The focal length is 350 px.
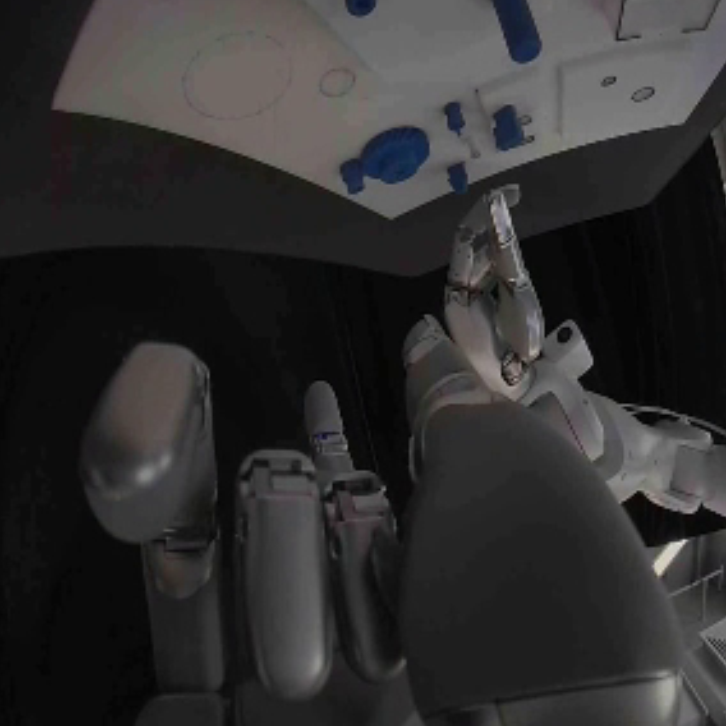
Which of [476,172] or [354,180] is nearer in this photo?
[354,180]

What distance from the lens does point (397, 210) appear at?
443 millimetres

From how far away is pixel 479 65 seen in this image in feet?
0.673

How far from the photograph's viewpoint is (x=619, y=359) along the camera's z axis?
1175mm

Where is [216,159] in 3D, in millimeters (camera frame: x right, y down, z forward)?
(-113, -126, 241)

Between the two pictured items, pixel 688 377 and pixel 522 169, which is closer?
pixel 522 169

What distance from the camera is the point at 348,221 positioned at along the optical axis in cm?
44.8

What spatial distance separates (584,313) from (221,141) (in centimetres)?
137.0

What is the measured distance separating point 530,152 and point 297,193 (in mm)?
251

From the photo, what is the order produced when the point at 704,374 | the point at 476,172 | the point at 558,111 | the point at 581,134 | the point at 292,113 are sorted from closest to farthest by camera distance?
the point at 292,113 → the point at 558,111 → the point at 581,134 → the point at 476,172 → the point at 704,374

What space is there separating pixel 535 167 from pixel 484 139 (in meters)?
0.130

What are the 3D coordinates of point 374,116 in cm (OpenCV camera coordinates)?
(0.5, -15.4, 24.7)

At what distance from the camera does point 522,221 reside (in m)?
0.615

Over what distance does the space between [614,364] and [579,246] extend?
0.419m

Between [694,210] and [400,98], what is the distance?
1.637 m

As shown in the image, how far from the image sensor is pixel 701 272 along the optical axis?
3.343 feet

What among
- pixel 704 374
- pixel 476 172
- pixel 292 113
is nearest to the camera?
pixel 292 113

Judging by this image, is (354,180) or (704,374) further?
(704,374)

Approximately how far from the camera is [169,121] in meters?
0.182

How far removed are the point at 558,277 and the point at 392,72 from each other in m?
1.253

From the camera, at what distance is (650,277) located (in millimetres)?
1109

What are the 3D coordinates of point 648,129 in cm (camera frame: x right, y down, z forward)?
(29.8, -22.5, 26.9)

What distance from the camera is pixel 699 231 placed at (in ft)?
3.321
